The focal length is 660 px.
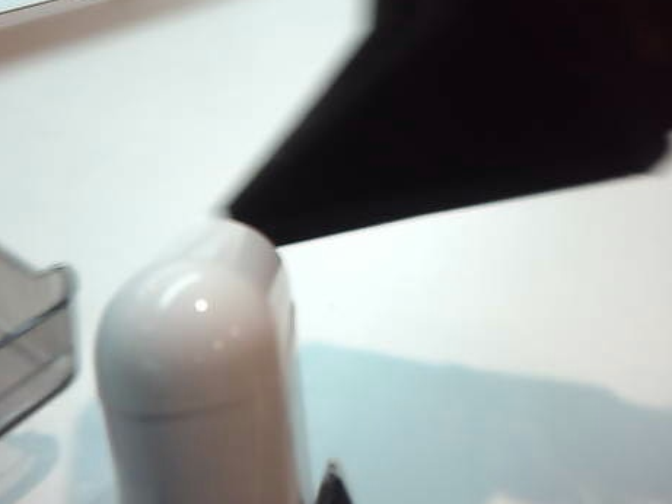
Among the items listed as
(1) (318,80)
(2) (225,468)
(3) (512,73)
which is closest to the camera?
(2) (225,468)

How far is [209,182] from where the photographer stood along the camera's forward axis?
446 mm

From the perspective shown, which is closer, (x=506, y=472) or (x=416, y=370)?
(x=506, y=472)

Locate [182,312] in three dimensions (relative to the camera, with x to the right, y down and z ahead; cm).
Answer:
(-1.7, 0.7, 7.2)

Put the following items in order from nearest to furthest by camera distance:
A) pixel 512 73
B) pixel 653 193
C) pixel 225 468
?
pixel 225 468
pixel 512 73
pixel 653 193

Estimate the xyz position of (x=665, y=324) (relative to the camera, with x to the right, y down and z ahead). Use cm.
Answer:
(19.0, 4.1, 39.4)

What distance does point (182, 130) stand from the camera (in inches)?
19.64

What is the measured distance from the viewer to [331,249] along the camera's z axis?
1.330ft

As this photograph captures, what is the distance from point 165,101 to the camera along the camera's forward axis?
0.53m

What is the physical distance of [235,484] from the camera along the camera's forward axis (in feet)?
0.23

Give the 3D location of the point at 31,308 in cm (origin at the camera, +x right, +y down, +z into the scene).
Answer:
(-10.5, 1.9, 22.6)

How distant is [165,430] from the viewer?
6.8 centimetres

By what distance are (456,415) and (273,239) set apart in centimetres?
21.1

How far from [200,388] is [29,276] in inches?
6.81

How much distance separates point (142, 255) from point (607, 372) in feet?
0.85

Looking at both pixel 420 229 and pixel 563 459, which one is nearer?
pixel 563 459

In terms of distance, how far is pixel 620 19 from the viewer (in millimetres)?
116

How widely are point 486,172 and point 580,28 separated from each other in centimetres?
3.1

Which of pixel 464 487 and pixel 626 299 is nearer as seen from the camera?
pixel 464 487

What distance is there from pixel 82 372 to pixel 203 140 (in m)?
0.23

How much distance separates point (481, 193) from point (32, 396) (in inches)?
6.53

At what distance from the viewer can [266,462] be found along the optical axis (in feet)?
0.24

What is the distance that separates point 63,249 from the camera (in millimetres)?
370
